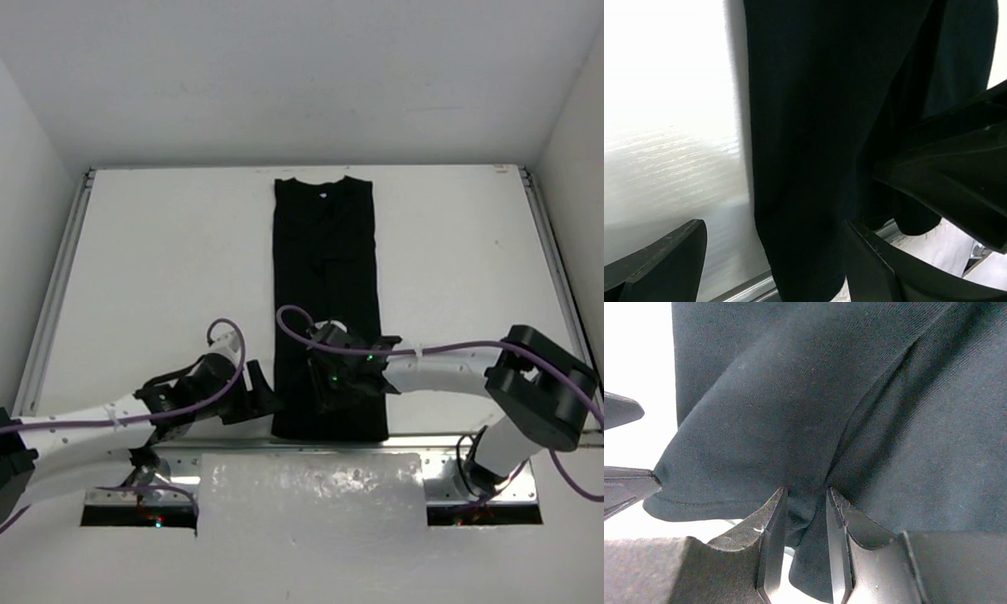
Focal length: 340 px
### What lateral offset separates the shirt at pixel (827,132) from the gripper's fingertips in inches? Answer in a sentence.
The sideways correction needed to align the end effector with the shirt at pixel (827,132) is 1.0 inches to the right.

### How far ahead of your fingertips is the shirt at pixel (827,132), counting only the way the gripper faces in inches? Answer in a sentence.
Ignoring sideways offset, the shirt at pixel (827,132) is ahead of the fingertips along the approach axis by 1.6 inches.

